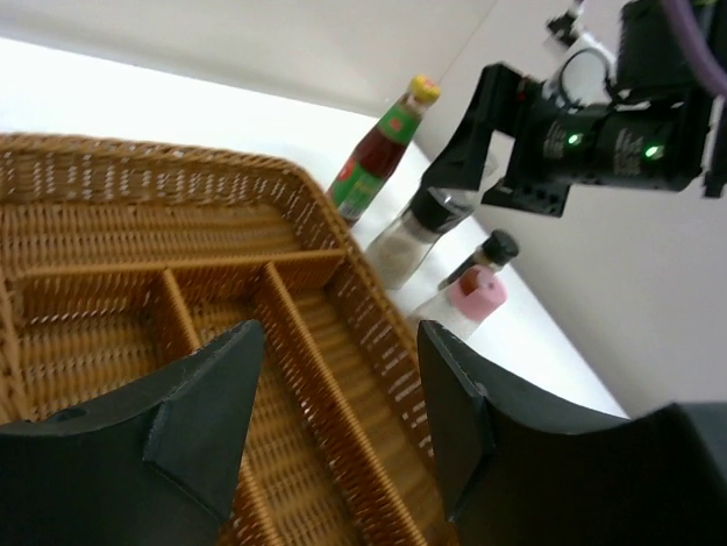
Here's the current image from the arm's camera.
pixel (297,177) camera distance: 18.4 in
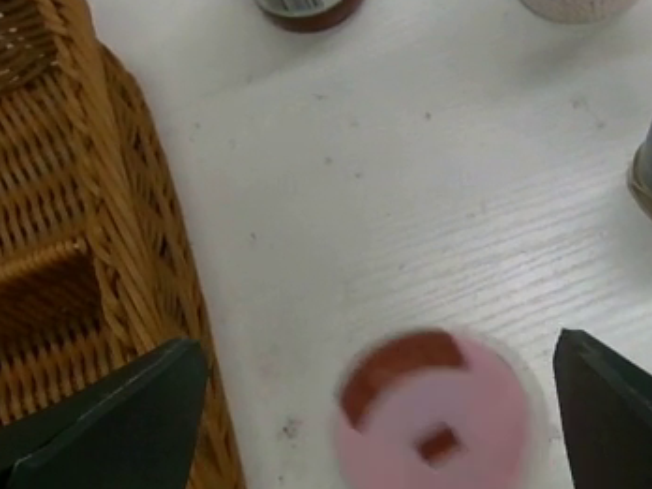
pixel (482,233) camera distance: 11.2 in
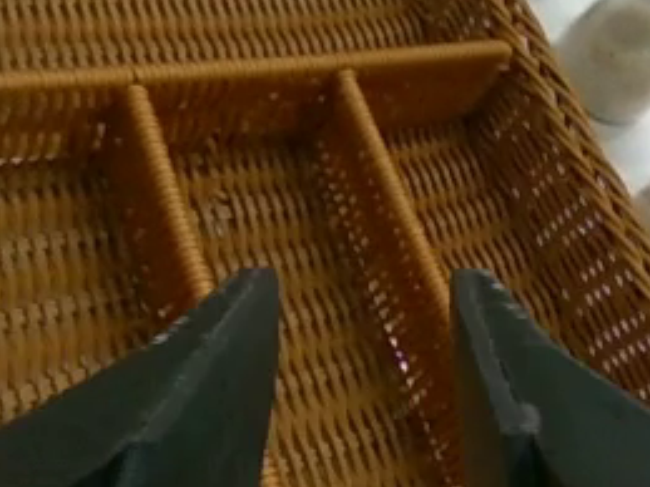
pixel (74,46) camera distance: 15.4 in
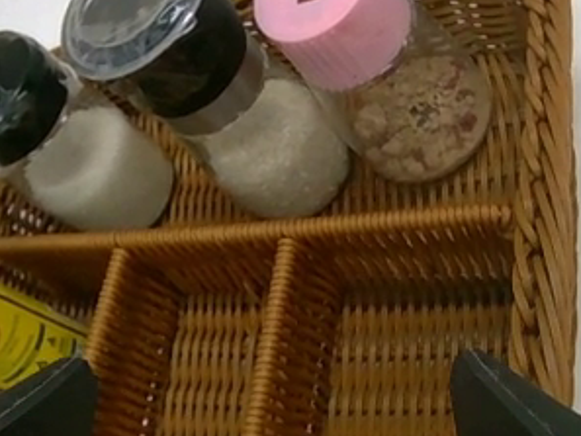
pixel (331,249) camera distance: 11.8 in
